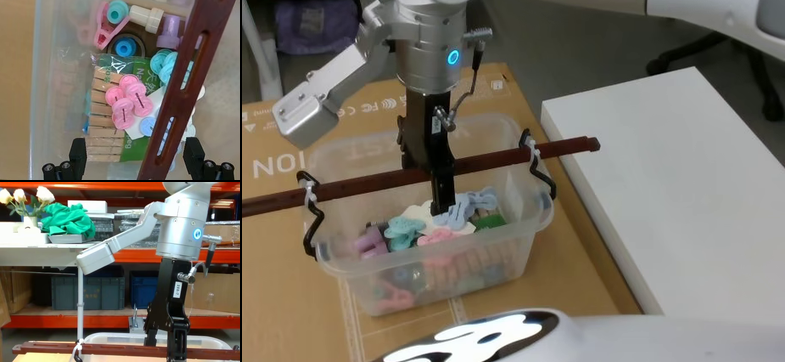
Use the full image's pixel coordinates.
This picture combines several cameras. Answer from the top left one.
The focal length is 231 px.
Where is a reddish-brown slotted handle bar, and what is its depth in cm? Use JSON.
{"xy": [185, 91], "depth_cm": 13.6}
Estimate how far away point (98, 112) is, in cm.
28.8
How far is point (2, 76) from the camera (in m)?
0.321
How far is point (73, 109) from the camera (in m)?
0.302
